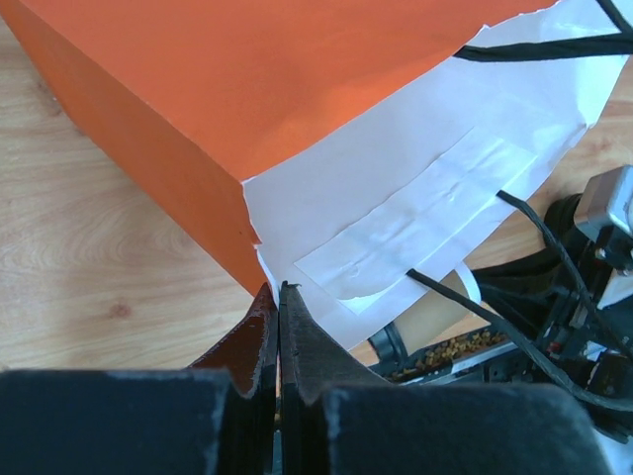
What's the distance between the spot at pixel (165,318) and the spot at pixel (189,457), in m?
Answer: It's about 0.343 m.
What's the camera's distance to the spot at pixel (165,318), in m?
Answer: Looks like 0.348 m.
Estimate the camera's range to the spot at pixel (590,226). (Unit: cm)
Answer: Looks like 26.1 cm.
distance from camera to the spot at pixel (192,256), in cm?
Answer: Roughly 35.4 cm.
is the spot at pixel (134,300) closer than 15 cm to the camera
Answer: no
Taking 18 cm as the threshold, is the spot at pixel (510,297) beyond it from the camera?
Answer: yes
